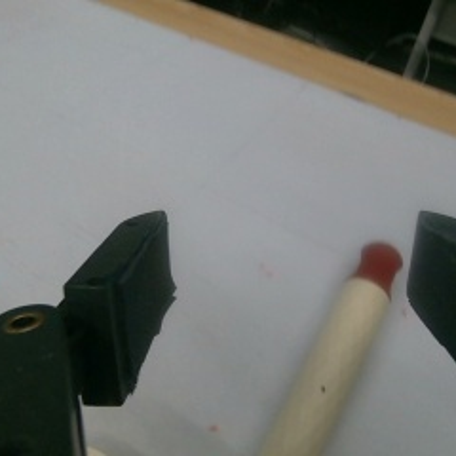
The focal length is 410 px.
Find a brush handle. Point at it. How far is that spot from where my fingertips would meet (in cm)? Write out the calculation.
Where the fingertips would meet: at (290, 251), depth ≈ 11.2 cm
Brush handle: at (337, 358), depth ≈ 17.1 cm
Forward = object depth - fingertip depth = 17.1 - 11.2 = 5.9 cm
Right of the fingertips ≈ 2.4 cm
Down from the fingertips ≈ 4.8 cm
Total distance = sqrt(forward^2 + right^2 + down^2) = sqrt(5.9^2 + 2.4^2 + 4.8^2) = 8.0 cm
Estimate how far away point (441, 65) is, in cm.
155.4
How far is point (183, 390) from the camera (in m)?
0.175
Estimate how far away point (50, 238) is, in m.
0.220
